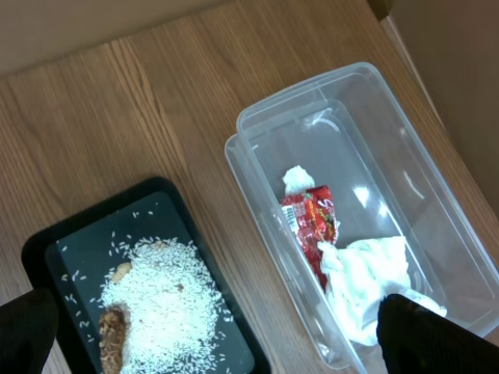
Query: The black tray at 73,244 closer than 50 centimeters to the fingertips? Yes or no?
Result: yes
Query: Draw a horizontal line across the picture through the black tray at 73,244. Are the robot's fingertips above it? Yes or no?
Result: no
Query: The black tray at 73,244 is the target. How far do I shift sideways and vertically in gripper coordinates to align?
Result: 17.5 centimeters left, 16.5 centimeters down
